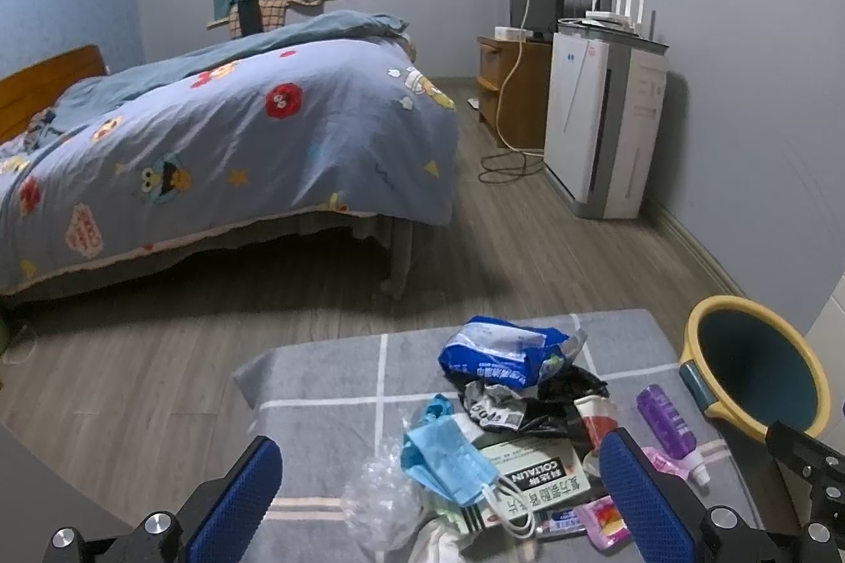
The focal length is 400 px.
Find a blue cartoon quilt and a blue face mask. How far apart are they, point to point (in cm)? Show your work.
Blue cartoon quilt: pixel (329, 124), depth: about 66.7 cm
Blue face mask: pixel (440, 458), depth: about 30.5 cm
Offset across the image: about 53.8 cm
Depth offset = 66.7 - 30.5 = 36.2 cm
Total distance = sqrt(offset across the image^2 + depth offset^2) = sqrt(53.8^2 + 36.2^2) = 64.8 cm
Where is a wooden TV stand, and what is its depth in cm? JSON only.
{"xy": [525, 101], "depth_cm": 145.6}
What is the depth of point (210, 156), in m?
0.670
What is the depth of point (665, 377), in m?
0.425
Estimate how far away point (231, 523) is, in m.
0.076
